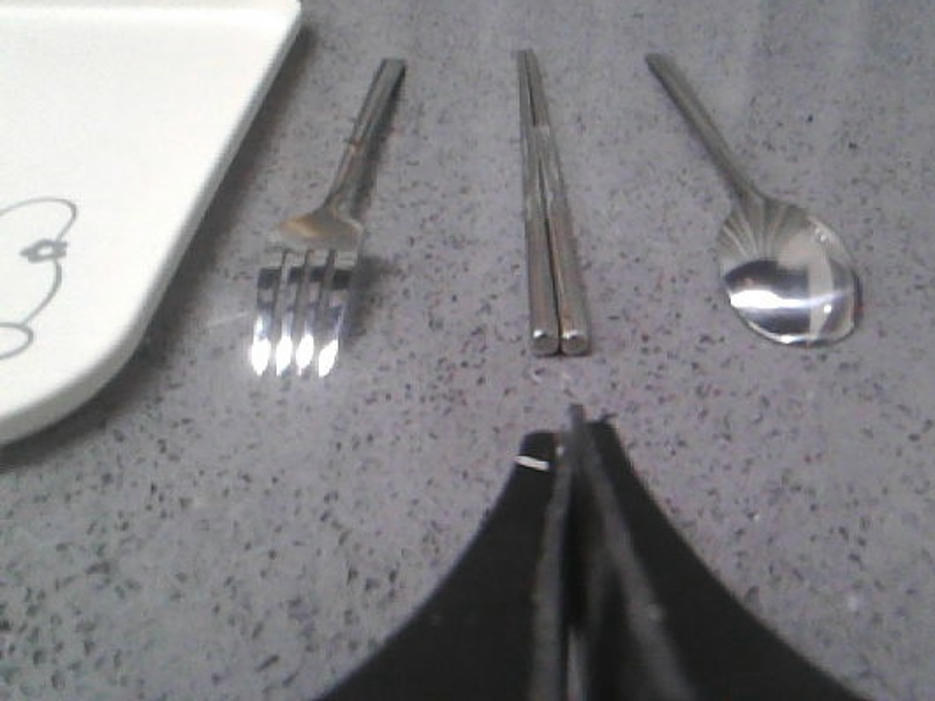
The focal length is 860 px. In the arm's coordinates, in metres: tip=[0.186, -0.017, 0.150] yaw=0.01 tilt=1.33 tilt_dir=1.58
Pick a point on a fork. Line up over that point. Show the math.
Fork: pixel (326, 236)
Spot straight below the gripper: (584, 689)
Gap right in the image ≈ -0.063 m
Gap up in the image ≈ 0.109 m
Image right, in the arm's axes = (cos(yaw), sin(yaw)) = (cos(0.01), sin(0.01)) = (1.000, 0.010)
Image up, in the arm's axes = (-sin(yaw), cos(yaw)) = (-0.010, 1.000)
Move = gap right × image right + gap up × image up = -0.063 × (1.000, 0.010) + 0.109 × (-0.010, 1.000) = (-0.064, 0.108) m
Goal = tip + move = (0.186, -0.017) + (-0.064, 0.108) = (0.122, 0.091) m
Length of the move = √((-0.064)² + 0.108²) = 0.126 m
Lined up before moving (within 0.02 m)? 0.126 ≥ 0.02, so no
